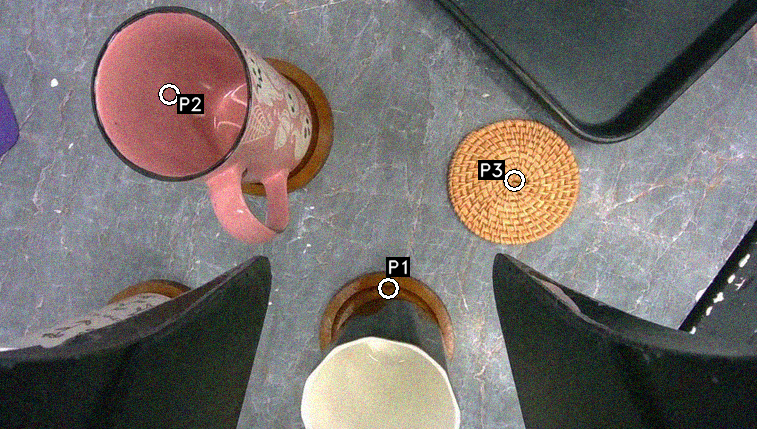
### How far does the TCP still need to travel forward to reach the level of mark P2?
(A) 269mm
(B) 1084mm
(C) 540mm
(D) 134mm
D

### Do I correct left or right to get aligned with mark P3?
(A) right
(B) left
A

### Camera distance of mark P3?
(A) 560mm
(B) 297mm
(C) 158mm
B

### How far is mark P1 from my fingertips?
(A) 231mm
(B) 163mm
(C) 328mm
B

